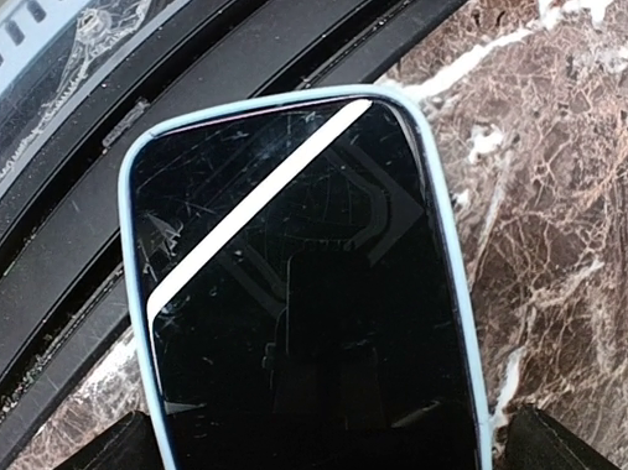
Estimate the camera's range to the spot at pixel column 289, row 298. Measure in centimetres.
Approximately 9 cm.

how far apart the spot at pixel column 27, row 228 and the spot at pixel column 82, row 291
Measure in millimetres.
Approximately 29 mm.

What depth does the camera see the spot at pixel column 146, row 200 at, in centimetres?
Approximately 9 cm.

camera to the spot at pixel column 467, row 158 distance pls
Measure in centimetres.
Approximately 10 cm.

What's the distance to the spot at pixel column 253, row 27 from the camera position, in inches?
Approximately 4 in.

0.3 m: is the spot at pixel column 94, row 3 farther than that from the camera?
No.

